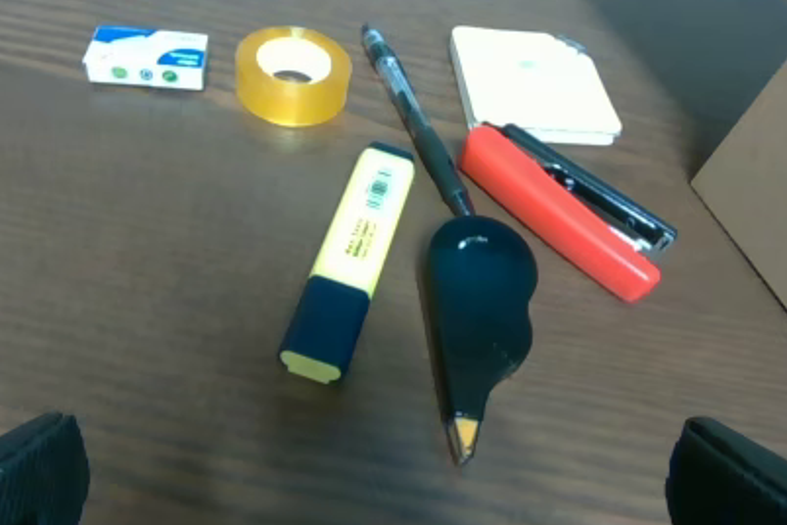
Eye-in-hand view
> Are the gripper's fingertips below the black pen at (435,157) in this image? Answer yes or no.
Yes.
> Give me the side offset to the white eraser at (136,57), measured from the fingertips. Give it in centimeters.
Best guess: 10.9 centimeters to the left.
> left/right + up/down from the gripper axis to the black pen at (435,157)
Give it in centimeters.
The alignment correction needed for the black pen at (435,157) in the gripper's own frame is 2.9 centimeters to the right and 2.9 centimeters down.
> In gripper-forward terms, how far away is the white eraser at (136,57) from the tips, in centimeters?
Approx. 22.6 centimeters.
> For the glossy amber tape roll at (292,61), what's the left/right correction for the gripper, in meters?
Close to 0.039 meters to the left.
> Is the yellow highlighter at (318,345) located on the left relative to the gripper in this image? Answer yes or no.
Yes
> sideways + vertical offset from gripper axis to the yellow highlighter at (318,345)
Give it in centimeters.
It's 1.8 centimeters to the left and 5.9 centimeters down.
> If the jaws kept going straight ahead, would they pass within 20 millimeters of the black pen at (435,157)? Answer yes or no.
No
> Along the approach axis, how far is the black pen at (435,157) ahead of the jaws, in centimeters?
Approx. 20.9 centimeters.
